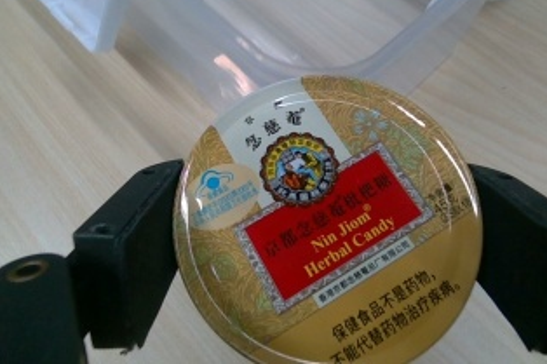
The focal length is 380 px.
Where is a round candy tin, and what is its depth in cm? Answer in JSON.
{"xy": [330, 225], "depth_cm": 7.1}
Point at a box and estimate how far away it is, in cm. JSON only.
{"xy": [258, 16], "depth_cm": 28.7}
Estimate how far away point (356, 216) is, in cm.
7.2
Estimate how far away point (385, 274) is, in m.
0.068
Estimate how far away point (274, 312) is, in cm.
6.7
